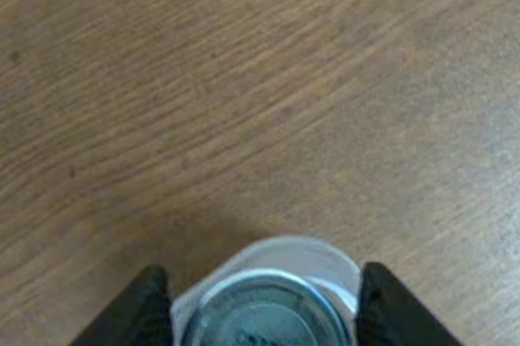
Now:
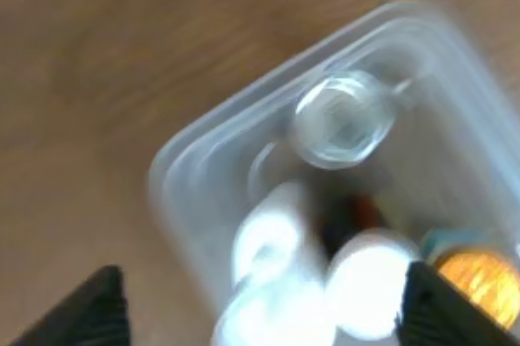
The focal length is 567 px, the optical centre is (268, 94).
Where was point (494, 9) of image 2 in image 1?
[403, 147]
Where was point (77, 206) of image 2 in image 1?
out of view
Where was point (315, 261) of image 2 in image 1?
out of view
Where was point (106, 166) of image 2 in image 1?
out of view
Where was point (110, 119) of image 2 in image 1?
out of view
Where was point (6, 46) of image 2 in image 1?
out of view
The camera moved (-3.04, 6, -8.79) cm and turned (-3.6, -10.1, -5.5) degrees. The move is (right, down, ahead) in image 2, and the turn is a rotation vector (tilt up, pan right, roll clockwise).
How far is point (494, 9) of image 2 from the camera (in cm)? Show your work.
In image 1: (403, 147)
Lens distortion: small
With the camera's turn undone = (403, 147) rotated by (3.6, 10.1, 5.5) degrees = (509, 132)
Shift in y = 132 - 9 = 123 px
Pixels from centre = 132 - 94 = 38 px
Depth = (focal length * move down - pixels from centre * move ahead) / shift = (567 * 6 - 38 * (-8.79)) / 123 = (3402 - (-334.02)) / 123 = 3736.02 / 123 = 30.4 cm
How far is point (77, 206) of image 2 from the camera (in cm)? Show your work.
In image 1: out of view, so can't triangulate
Depth by eye ≈ 32.9 cm
